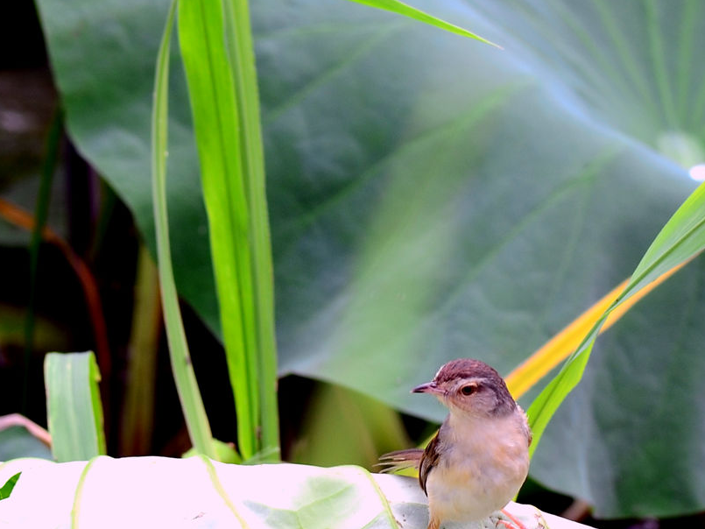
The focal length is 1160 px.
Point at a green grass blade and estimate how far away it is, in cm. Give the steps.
Location: (165, 257)
Endpoints: (172, 1), (196, 449)
Size in the image = sqrt((196 - 172)^2 + (449 - 1)^2) = 449 px
True size ≈ 13.4 cm
Depth = focal length * true size / size in the image = 1160 * 13.4 / 449 = 34.6 cm
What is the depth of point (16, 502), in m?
0.279
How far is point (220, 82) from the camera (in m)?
0.329
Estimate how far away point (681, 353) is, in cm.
43.0
